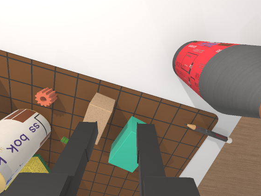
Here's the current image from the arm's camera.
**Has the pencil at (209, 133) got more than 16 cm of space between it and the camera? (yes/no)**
yes

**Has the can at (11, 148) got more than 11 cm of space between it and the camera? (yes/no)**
yes

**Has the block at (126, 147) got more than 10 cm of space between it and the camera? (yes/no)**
yes

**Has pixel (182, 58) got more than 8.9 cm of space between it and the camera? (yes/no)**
yes

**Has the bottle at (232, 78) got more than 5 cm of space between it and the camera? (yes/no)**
yes

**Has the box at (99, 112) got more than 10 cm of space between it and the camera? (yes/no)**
yes

